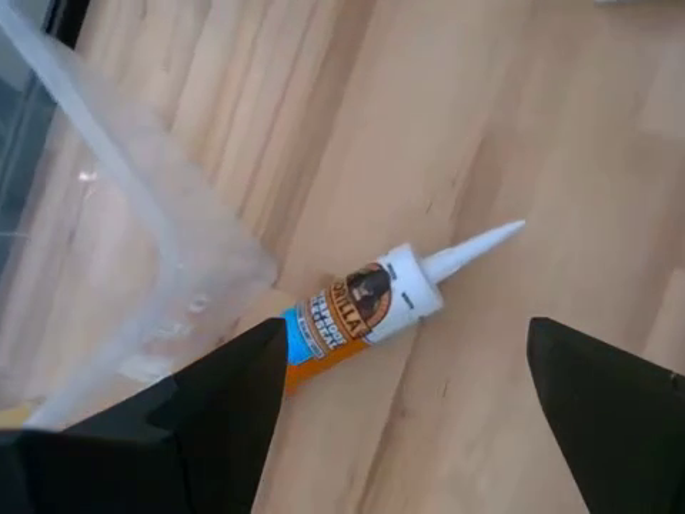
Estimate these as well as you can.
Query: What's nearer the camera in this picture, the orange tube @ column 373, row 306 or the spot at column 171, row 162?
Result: The orange tube @ column 373, row 306
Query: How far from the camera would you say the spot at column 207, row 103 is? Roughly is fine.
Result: Approx. 393 mm
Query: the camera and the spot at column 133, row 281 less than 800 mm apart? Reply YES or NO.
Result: YES
